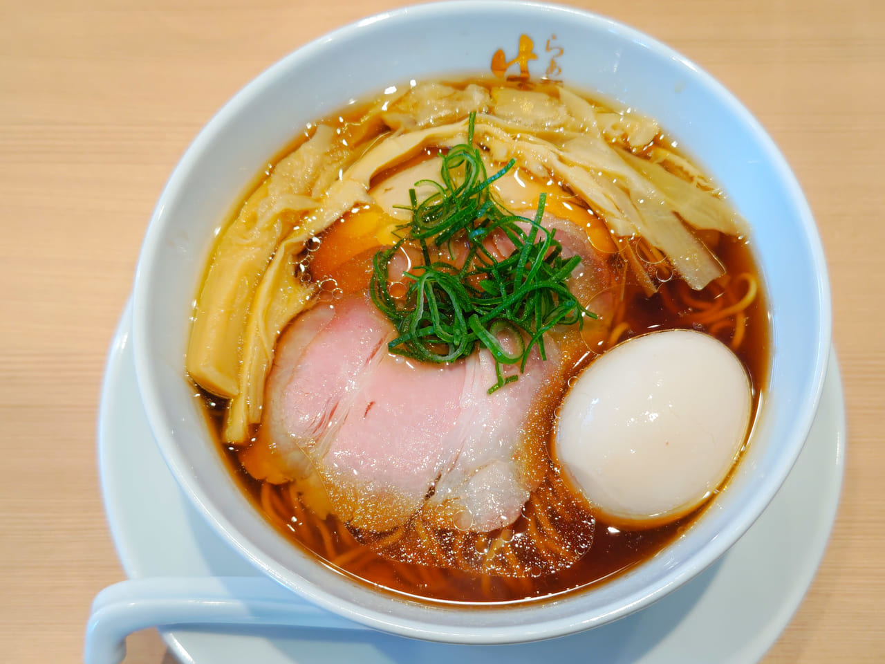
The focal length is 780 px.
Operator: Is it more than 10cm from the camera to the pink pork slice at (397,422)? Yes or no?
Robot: Yes.
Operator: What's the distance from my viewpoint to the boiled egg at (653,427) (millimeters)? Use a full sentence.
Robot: The boiled egg at (653,427) has a depth from the camera of 197mm.
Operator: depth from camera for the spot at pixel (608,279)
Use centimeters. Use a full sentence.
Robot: The spot at pixel (608,279) appears at a camera distance of 22.6cm.
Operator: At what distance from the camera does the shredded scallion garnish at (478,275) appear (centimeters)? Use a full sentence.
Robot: The shredded scallion garnish at (478,275) lies at roughly 22.2cm from the camera.
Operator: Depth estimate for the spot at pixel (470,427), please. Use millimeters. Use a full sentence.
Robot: From where the picture was taken, the spot at pixel (470,427) is about 208mm away.
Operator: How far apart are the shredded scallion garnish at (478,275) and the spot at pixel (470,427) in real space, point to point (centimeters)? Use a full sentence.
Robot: The distance of the shredded scallion garnish at (478,275) from the spot at pixel (470,427) is about 4.4cm.
